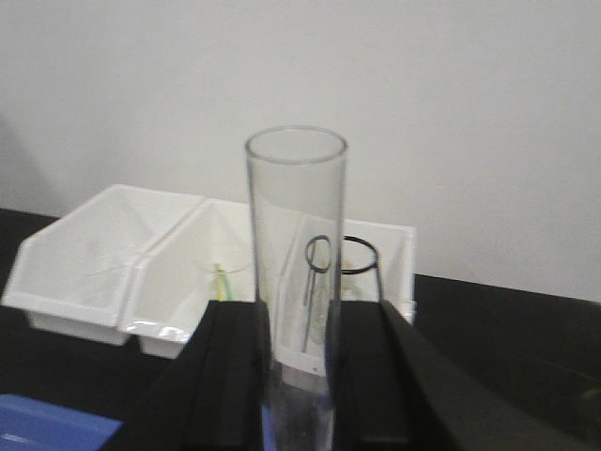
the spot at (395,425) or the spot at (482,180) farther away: the spot at (482,180)
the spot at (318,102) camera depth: 0.661 m
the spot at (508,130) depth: 0.615 m
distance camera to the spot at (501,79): 0.591 m
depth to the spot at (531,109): 0.598 m
